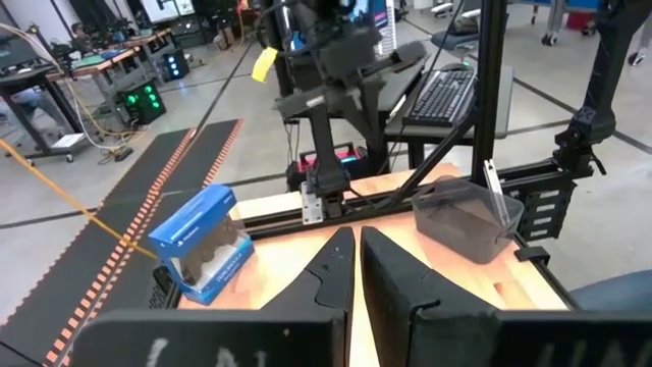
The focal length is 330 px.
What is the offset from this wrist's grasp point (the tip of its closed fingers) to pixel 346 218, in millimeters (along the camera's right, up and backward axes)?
(35, -59, -705)

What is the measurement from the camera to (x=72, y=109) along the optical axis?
3.99 metres

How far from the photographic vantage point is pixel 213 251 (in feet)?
2.28

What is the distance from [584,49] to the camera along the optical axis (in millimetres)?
4053

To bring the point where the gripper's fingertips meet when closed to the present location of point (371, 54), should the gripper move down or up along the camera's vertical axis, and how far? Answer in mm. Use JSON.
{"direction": "up", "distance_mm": 154}

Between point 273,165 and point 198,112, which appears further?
point 198,112

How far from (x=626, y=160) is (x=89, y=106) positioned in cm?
561.4

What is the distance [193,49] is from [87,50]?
8.103 ft

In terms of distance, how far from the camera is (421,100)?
1.12 meters

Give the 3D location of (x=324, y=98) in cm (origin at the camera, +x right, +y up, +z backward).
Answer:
(-0.5, 10.4, -38.7)

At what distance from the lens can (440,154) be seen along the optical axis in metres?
0.74

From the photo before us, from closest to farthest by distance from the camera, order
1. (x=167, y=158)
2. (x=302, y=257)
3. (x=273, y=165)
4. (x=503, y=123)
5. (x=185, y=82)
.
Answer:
(x=302, y=257) → (x=503, y=123) → (x=273, y=165) → (x=167, y=158) → (x=185, y=82)

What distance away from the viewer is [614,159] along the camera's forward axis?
218.4cm

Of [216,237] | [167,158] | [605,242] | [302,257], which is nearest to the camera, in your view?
[216,237]

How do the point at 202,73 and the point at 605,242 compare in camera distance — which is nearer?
the point at 605,242

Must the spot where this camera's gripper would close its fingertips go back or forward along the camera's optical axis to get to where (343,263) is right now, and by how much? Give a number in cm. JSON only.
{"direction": "back", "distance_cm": 3.3}

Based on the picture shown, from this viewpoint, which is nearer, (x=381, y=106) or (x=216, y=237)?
(x=216, y=237)

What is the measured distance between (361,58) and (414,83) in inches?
38.19

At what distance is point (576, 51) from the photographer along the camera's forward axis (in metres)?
4.04

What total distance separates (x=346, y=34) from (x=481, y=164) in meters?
0.56

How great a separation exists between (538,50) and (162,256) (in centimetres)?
518.9

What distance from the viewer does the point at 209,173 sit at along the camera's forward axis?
295.2cm

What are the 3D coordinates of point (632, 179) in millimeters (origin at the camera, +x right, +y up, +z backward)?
(1857, 44, -1996)

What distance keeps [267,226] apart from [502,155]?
2.27 metres

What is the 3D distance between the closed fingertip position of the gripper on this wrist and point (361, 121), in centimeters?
30.8

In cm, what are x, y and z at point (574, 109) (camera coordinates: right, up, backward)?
(217.8, 68.7, -289.5)

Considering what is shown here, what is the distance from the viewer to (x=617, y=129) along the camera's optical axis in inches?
96.88
